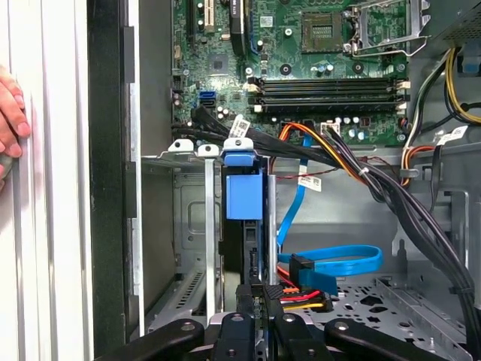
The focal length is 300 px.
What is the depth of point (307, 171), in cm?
29.9
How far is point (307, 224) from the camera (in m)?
0.332
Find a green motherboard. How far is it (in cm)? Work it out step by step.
Location: (294, 39)
Edge pixels: (173, 69), (406, 73)
Apparent span = √((406 - 173)² + (73 - 69)²) = 233 px
Real span ≈ 24.3 cm
Depth = focal length · real span / apparent span = 300 · 24.3 / 233 = 31.3 cm
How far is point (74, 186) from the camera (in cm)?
34.6
